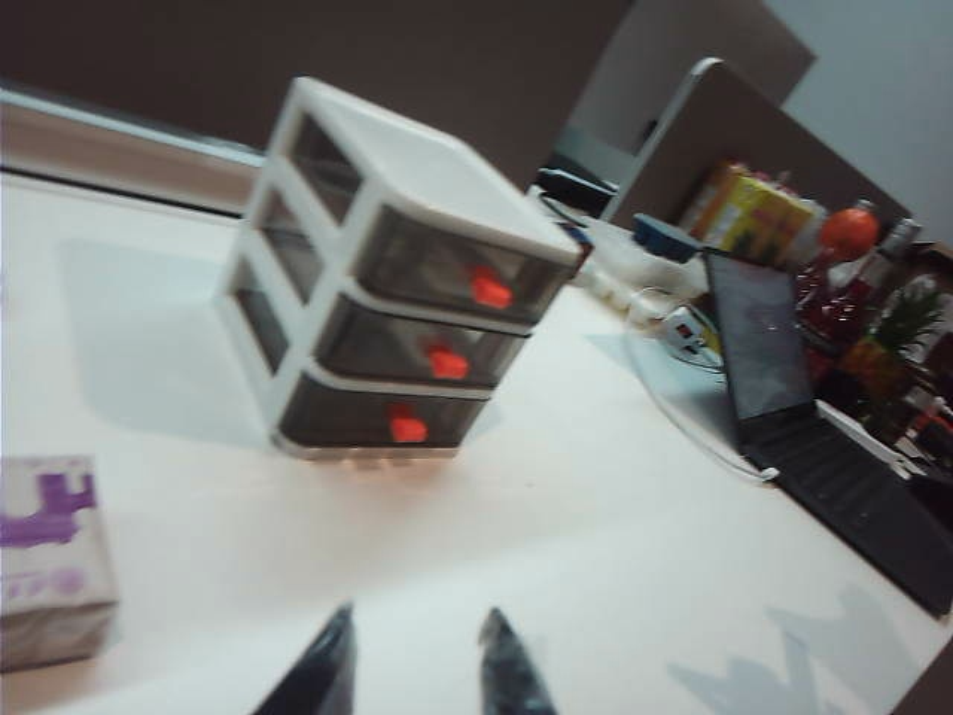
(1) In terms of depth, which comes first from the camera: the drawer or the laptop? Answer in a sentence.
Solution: Of the two, the drawer and the laptop, the one nearest the camera is the drawer.
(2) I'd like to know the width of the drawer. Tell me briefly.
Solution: Edge to edge, the drawer spans 4.0 cm.
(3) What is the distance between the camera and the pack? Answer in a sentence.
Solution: The z-distance from the camera to the pack is 22.5 cm.
